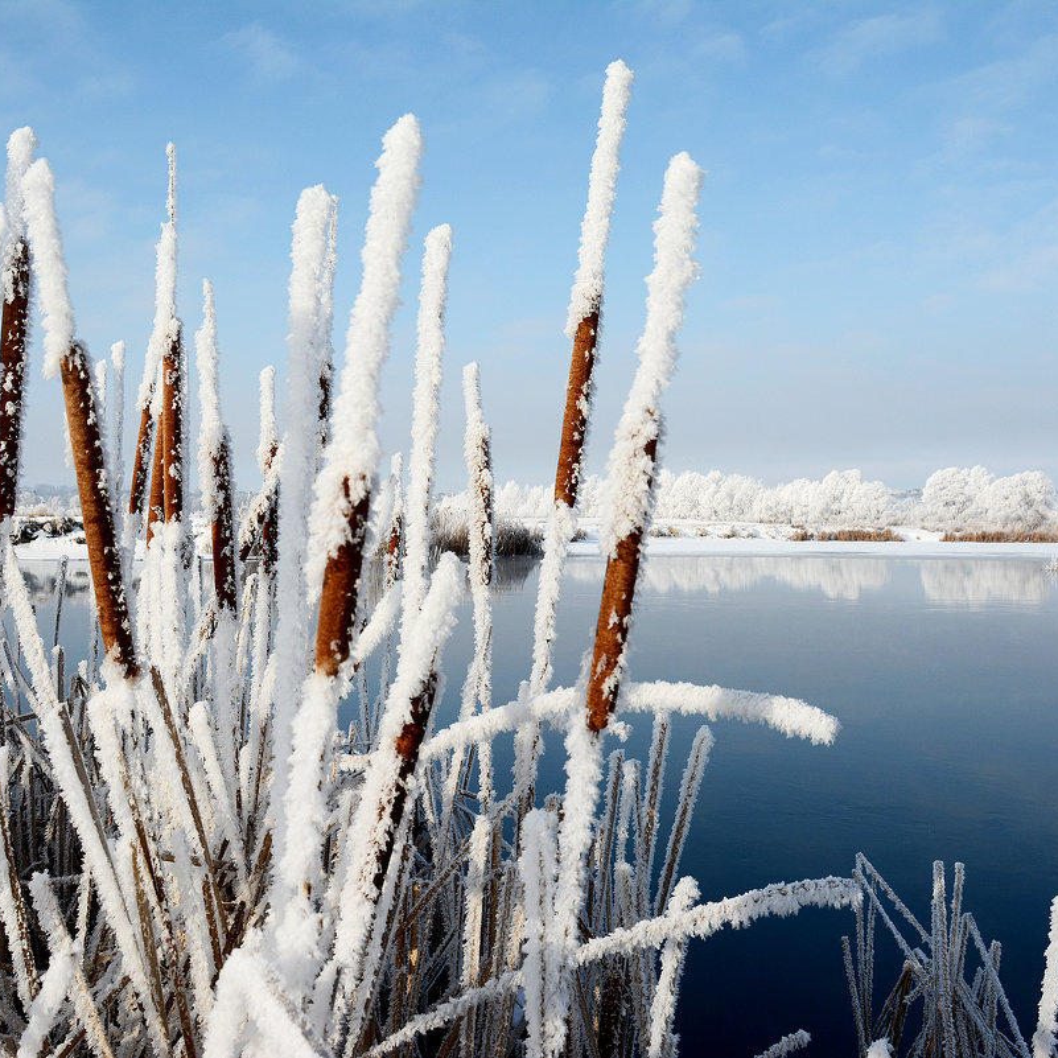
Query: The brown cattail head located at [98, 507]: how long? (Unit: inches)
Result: I make the brown cattail head located at [98, 507] about 6.9 in.
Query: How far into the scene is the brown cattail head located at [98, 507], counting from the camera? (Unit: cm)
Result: It's 51.7 cm away.
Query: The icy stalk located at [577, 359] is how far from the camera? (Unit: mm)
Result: Looks like 520 mm.
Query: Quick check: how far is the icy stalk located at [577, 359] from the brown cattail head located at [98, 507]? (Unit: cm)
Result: Somewhere around 26.2 cm.
